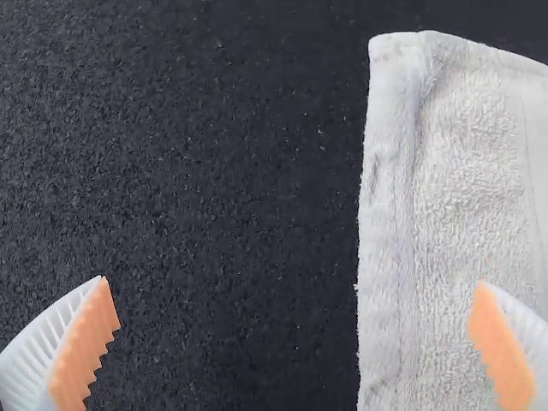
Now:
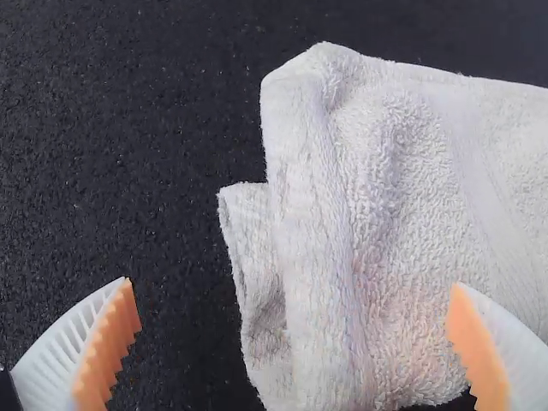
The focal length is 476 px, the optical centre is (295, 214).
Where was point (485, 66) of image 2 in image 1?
out of view
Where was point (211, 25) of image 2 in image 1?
out of view
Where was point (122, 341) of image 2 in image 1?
on the gripper
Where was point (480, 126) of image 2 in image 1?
out of view
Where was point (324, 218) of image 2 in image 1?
moved
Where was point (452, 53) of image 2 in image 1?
out of view
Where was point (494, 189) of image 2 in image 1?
out of view
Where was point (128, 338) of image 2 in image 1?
on the gripper
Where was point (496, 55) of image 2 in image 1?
out of view
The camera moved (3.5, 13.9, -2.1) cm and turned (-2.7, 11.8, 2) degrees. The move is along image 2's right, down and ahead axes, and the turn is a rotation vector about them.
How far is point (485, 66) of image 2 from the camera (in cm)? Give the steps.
In image 1: out of view, so can't triangulate
Estimated depth ≈ 18.3 cm
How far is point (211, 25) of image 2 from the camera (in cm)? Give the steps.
In image 1: out of view, so can't triangulate
Estimated depth ≈ 15.7 cm
